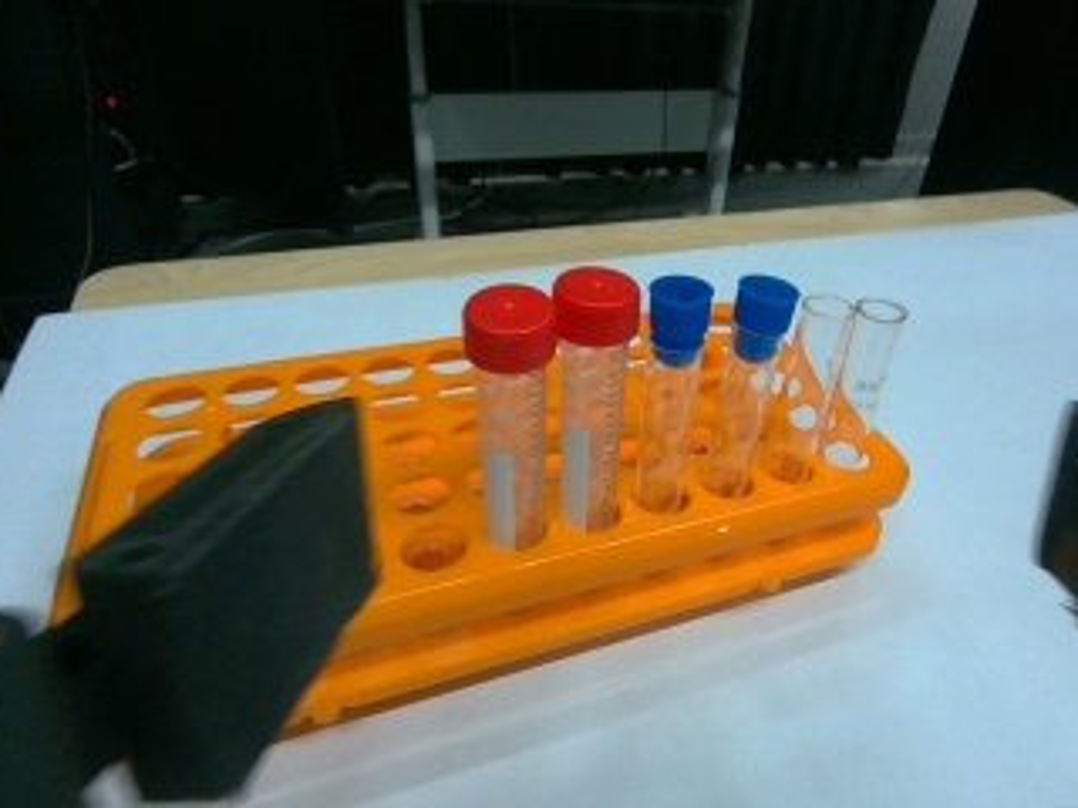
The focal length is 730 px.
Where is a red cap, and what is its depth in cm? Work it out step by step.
Position in the image: (510, 331)
Edges: (466, 328), (554, 328)
Apparent span = 554 − 466 = 88 px
Real span ≈ 1.9 cm
Depth = focal length × real span / apparent span = 730 × 1.9 / 88 = 15.8 cm
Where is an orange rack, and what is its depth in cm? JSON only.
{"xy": [480, 607], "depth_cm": 19.5}
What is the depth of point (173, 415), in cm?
24.5
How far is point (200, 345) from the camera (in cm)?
34.7
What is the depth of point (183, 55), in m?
1.581
